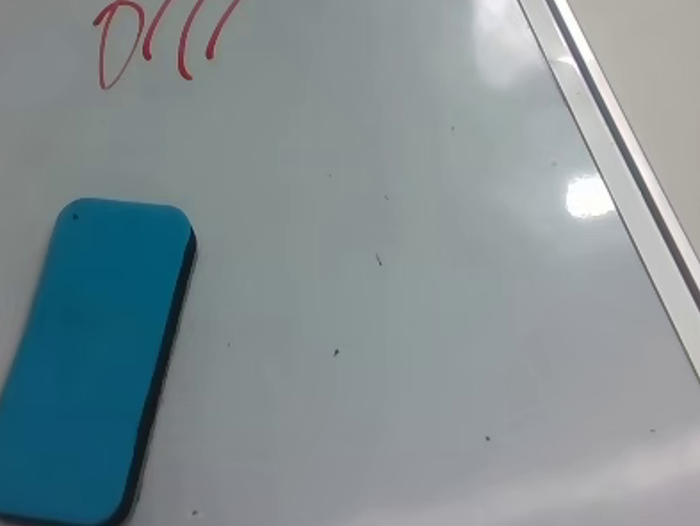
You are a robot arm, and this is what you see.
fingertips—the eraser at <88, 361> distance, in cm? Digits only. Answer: 26.8
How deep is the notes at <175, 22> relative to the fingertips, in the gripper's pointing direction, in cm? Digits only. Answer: 36.6
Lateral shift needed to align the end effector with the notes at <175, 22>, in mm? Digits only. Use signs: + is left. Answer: +48
